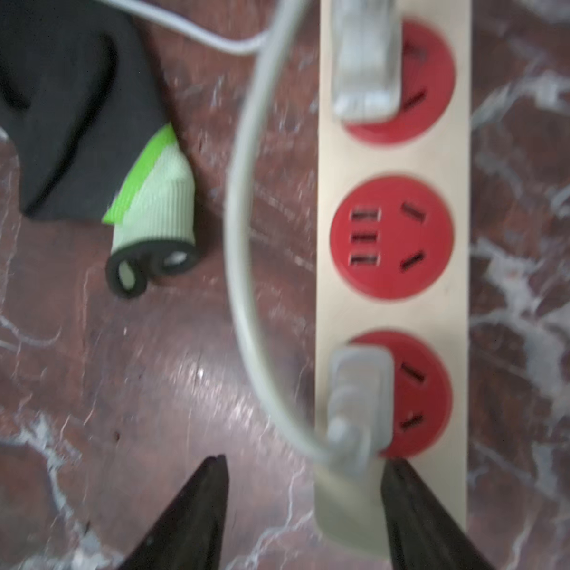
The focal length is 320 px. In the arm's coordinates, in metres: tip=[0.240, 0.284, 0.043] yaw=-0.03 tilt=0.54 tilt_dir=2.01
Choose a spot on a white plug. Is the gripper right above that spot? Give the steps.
White plug: pixel (365, 20)
Spot straight below the gripper: (312, 453)
Error right in the picture: about 0.019 m
Error up in the picture: about 0.110 m
Picture right, in the arm's axes = (cos(yaw), sin(yaw)) = (cos(-0.03), sin(-0.03)) = (1.000, -0.030)
Picture up, in the arm's axes = (-sin(yaw), cos(yaw)) = (0.030, 1.000)
Move = error right * picture right + error up * picture up = 0.019 * (1.000, -0.030) + 0.110 * (0.030, 1.000) = (0.022, 0.109) m
Target = tip + move = (0.240, 0.284) + (0.022, 0.109) = (0.262, 0.393) m
Length of the move = sqrt(0.022^2 + 0.109^2) = 0.111 m
Lined up (within 0.02 m)? 0.111 >= 0.02, so no
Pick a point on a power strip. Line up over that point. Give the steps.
Power strip: pixel (391, 254)
Spot straight below the gripper: (312, 453)
Error right in the picture: about 0.025 m
Error up in the picture: about 0.060 m
Picture right, in the arm's axes = (cos(yaw), sin(yaw)) = (cos(-0.03), sin(-0.03)) = (1.000, -0.030)
Picture up, in the arm's axes = (-sin(yaw), cos(yaw)) = (0.030, 1.000)
Move = error right * picture right + error up * picture up = 0.025 * (1.000, -0.030) + 0.060 * (0.030, 1.000) = (0.027, 0.059) m
Target = tip + move = (0.240, 0.284) + (0.027, 0.059) = (0.267, 0.343) m
Length of the move = sqrt(0.027^2 + 0.059^2) = 0.065 m
Lined up before the move (within 0.02 m)? 0.065 >= 0.02, so no
